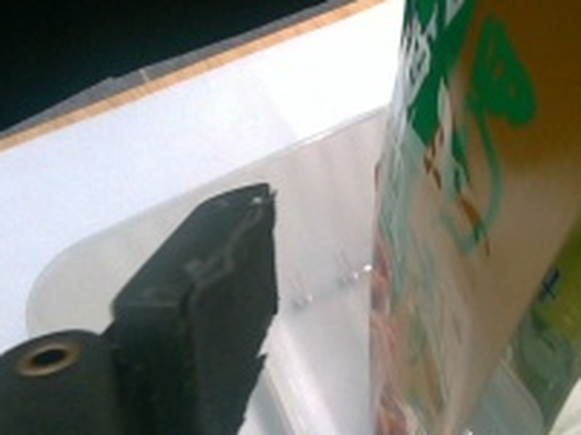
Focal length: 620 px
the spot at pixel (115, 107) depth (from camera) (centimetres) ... 46.3
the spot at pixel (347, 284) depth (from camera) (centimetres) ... 32.2
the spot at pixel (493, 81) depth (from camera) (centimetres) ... 7.4
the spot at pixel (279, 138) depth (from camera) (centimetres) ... 40.8
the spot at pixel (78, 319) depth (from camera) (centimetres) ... 26.2
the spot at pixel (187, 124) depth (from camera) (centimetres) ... 43.3
